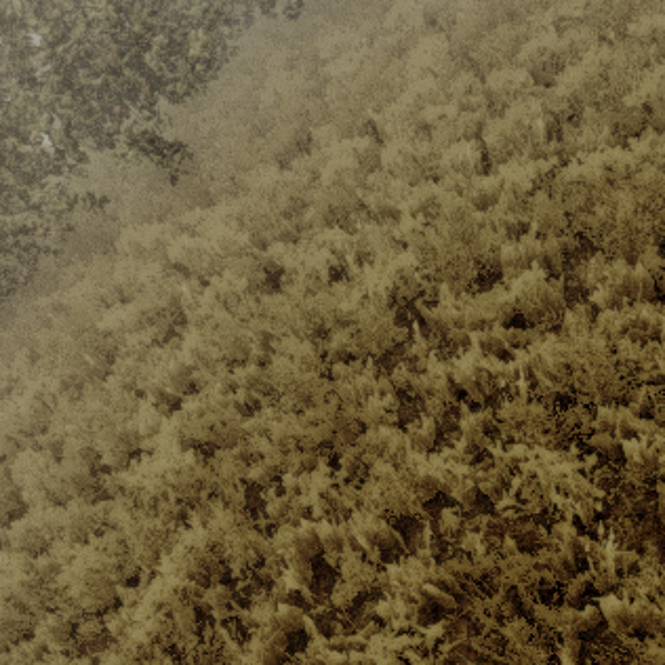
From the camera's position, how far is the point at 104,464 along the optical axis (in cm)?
684

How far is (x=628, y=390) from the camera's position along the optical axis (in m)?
4.97

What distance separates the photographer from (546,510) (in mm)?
4543

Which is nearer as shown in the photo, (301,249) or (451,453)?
(451,453)

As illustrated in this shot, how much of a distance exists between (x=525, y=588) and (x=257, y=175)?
7186 millimetres

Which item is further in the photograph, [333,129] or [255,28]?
[255,28]

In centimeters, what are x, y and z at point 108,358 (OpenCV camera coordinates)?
(-288, 35, 832)

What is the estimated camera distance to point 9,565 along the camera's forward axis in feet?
18.5

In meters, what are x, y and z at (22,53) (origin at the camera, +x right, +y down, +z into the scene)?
(-4.30, -3.82, 9.05)

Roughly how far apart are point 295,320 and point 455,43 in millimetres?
5827

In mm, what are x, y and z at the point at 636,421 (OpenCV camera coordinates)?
(1907, 582, 4466)

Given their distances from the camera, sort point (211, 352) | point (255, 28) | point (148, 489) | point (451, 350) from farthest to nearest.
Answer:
1. point (255, 28)
2. point (211, 352)
3. point (451, 350)
4. point (148, 489)

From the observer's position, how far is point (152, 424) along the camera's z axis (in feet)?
21.5

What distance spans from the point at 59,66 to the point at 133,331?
4168mm

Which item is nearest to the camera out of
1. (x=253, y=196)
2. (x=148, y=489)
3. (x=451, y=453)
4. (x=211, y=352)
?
(x=451, y=453)

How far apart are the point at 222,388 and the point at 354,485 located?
76.4 inches

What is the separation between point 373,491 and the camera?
460 centimetres

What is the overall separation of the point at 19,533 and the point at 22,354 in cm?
301

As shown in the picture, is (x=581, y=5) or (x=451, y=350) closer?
(x=451, y=350)

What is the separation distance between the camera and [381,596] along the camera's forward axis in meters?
4.54

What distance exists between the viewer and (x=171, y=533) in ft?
17.0

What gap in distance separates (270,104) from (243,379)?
6.54 metres

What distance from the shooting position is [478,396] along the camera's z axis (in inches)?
210
